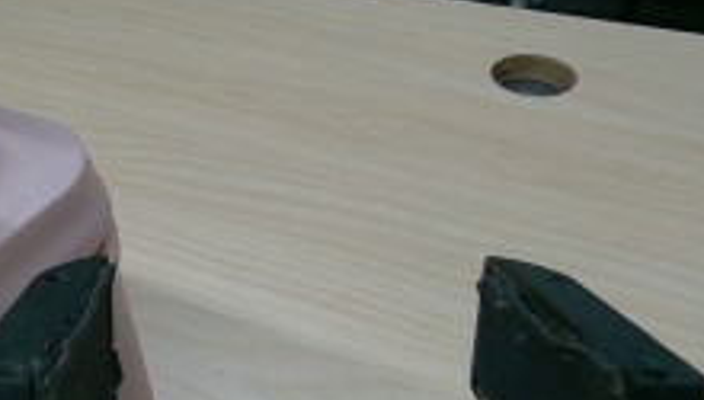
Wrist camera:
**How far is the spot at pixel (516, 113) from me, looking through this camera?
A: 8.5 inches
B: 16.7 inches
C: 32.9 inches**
B

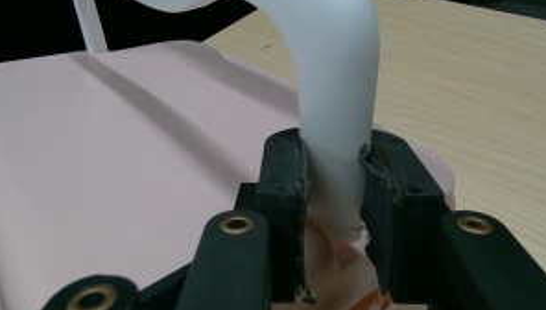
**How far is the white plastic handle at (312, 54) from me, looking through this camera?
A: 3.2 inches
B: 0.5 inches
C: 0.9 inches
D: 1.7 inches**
A

